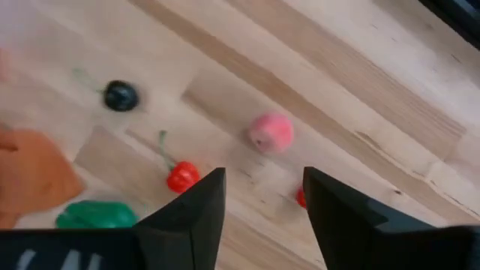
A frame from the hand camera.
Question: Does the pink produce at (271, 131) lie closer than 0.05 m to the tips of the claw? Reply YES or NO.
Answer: NO

